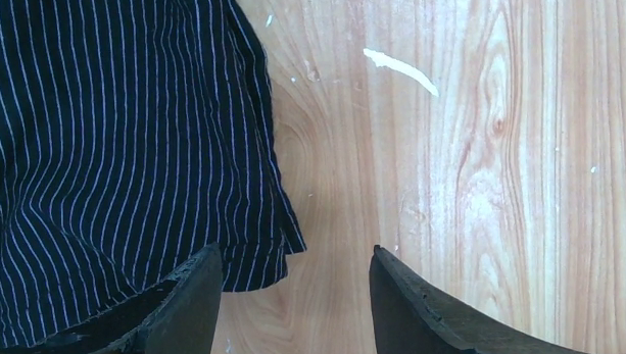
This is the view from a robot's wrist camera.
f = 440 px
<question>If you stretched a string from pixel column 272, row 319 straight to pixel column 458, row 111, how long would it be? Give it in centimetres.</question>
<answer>12 centimetres</answer>
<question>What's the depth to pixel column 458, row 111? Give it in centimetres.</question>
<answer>18 centimetres</answer>
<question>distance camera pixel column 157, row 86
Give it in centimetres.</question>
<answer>18 centimetres</answer>
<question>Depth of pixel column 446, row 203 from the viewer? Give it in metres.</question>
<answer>0.18 metres</answer>
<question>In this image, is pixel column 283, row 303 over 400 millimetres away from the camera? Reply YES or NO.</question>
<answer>NO</answer>
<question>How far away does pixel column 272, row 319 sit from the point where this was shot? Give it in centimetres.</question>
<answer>20 centimetres</answer>
